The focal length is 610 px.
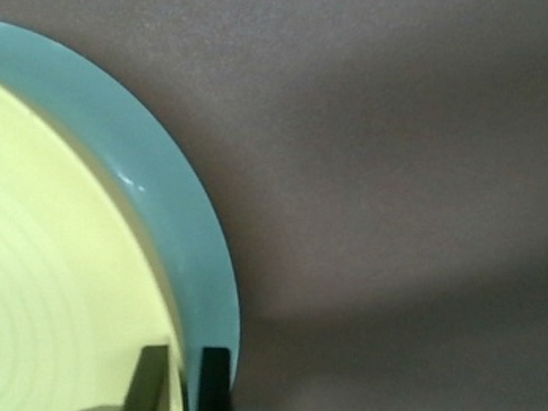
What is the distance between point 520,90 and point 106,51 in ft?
0.37

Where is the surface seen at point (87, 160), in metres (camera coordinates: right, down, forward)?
(-0.046, -0.011, 0.148)

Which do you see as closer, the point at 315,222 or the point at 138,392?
the point at 138,392

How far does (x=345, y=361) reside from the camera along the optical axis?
184 millimetres

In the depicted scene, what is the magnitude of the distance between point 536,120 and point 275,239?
0.07 m

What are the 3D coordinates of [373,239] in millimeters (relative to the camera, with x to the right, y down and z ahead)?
(27, 9, 172)

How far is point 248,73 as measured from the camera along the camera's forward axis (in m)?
0.17

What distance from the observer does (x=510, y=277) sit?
0.17 meters

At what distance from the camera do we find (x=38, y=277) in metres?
0.17

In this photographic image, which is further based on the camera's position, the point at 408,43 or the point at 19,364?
the point at 19,364

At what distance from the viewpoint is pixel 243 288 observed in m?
0.18

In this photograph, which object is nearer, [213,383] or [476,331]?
[213,383]

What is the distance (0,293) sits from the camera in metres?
0.18

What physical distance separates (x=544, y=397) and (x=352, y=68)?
0.10m

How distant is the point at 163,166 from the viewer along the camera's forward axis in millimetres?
170

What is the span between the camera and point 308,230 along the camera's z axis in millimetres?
175

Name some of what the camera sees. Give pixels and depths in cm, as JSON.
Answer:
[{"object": "green plate", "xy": [155, 162], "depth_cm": 16.9}]

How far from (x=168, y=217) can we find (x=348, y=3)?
0.240 ft
